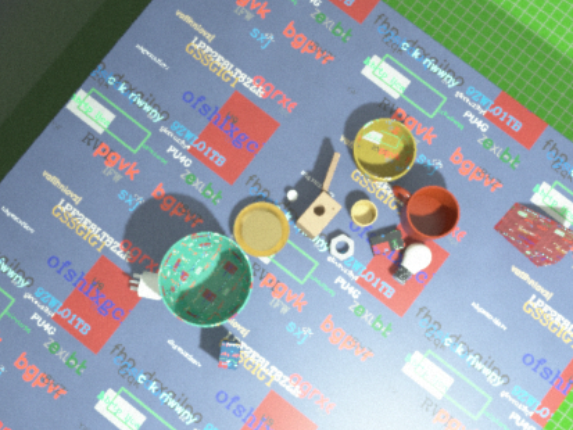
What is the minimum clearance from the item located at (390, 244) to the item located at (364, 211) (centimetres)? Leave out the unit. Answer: 2.1
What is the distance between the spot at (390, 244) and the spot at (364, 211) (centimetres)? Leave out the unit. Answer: 7.5
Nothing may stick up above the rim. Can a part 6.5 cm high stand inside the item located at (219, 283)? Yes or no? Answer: yes
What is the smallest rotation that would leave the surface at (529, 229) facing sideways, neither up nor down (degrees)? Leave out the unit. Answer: 49
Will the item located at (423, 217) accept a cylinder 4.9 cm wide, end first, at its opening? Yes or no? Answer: yes
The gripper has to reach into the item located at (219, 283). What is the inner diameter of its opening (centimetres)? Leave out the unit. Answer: 14.2
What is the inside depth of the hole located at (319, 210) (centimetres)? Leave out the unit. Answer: 2.8
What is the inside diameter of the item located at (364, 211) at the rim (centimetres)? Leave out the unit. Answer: 4.0
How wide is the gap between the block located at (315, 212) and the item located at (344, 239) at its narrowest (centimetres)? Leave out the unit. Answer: 2.3
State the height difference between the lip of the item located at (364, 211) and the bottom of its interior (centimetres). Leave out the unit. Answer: 3.1
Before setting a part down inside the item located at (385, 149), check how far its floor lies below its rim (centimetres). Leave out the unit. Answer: 4.5
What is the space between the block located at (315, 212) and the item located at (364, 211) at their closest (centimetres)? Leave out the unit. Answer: 2.0
